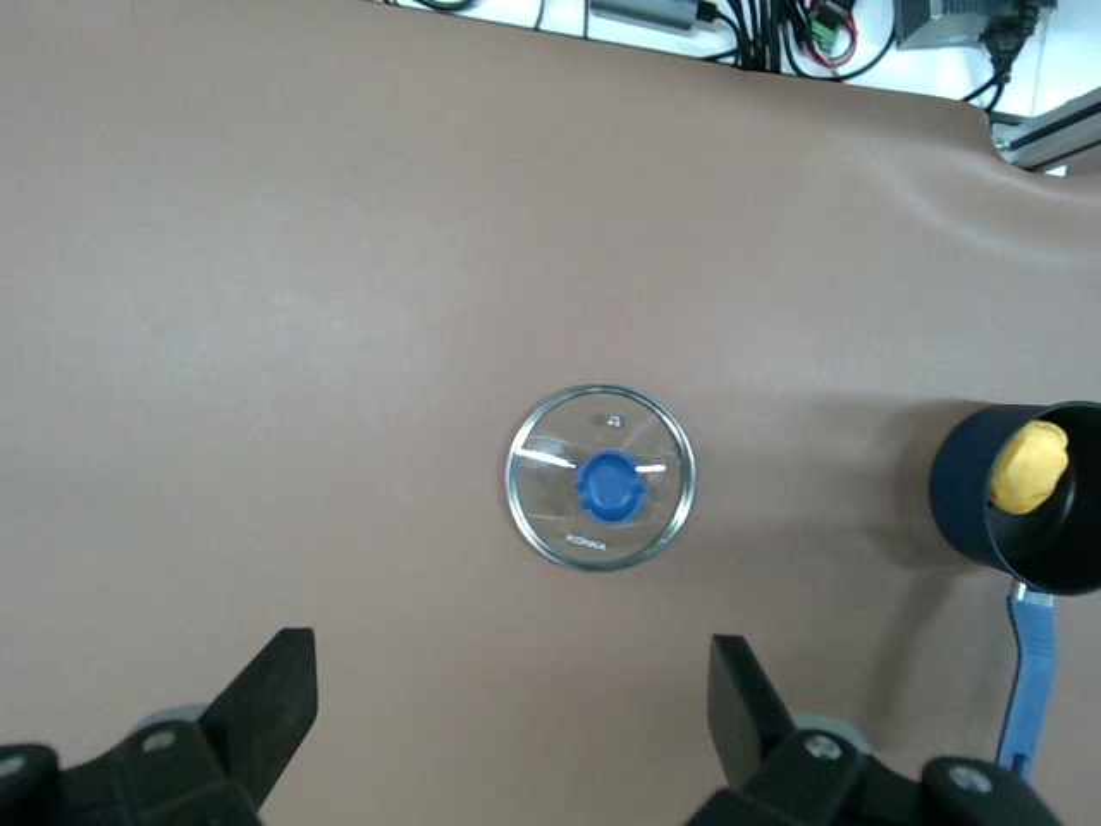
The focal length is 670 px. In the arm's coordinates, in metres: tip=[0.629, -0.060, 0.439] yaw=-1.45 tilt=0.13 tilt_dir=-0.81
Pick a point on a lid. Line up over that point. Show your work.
Lid: pixel (601, 479)
Where the gripper would land: (496, 484)
Offset right in the image: about 0.089 m
Offset up in the image: about 0.007 m
Image right, in the arm's axes = (cos(yaw), sin(yaw)) = (cos(-1.45), sin(-1.45)) = (0.121, -0.993)
Image up, in the arm's axes = (-sin(yaw), cos(yaw)) = (0.993, 0.121)
Move = offset right * image right + offset up * image up = 0.089 * (0.121, -0.993) + 0.007 * (0.993, 0.121) = (0.018, -0.088) m
Target = tip + move = (0.629, -0.060) + (0.018, -0.088) = (0.647, -0.148) m
Distance to move = sqrt(0.018^2 + (-0.088)^2) = 0.090 m
Lined up before moving (within 0.02 m)? 0.090 >= 0.02, so no
